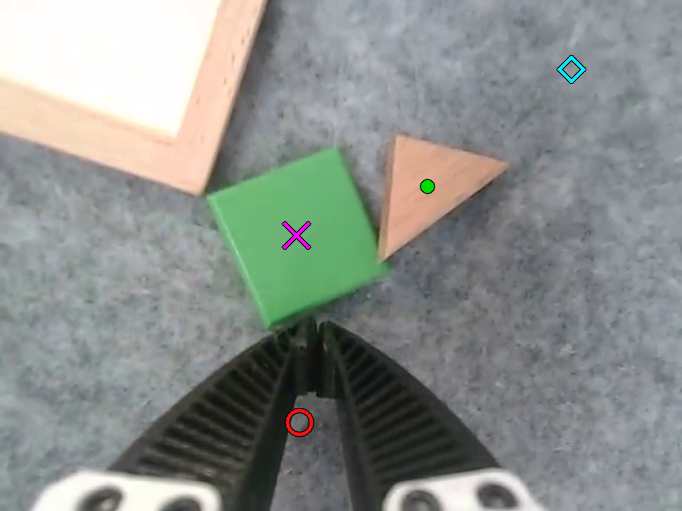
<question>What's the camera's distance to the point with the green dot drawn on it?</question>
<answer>0.126 m</answer>
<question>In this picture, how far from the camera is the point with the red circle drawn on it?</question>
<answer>0.129 m</answer>
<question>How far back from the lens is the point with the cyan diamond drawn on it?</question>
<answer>0.142 m</answer>
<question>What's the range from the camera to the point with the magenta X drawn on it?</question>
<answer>0.119 m</answer>
